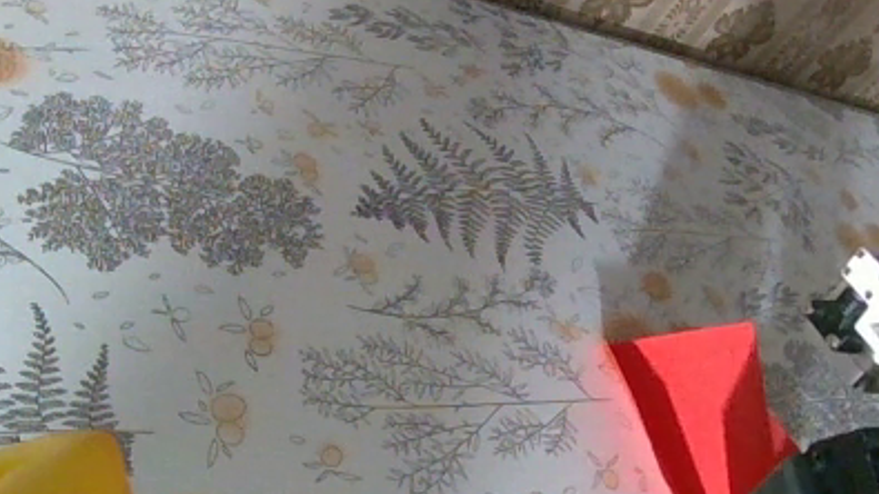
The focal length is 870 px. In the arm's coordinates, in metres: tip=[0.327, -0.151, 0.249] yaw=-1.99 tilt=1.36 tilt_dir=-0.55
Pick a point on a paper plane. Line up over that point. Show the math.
Paper plane: at (704, 397)
Where the gripper would land: below the image
Offset right in the image ≈ 0.206 m
Offset up in the image ≈ 0.196 m
Image right, in the arm's axes = (cos(yaw), sin(yaw)) = (cos(-1.99), sin(-1.99)) = (-0.407, -0.913)
Image up, in the arm's axes = (-sin(yaw), cos(yaw)) = (0.913, -0.407)
Move = offset right × image right + offset up × image up = 0.206 × (-0.407, -0.913) + 0.196 × (0.913, -0.407) = (0.095, -0.268) m
Goal = tip + move = (0.327, -0.151) + (0.095, -0.268) = (0.422, -0.419) m
Length of the move = √(0.095² + (-0.268)²) = 0.284 m
Lined up before the move (within 0.02 m)? 0.284 ≥ 0.02, so no
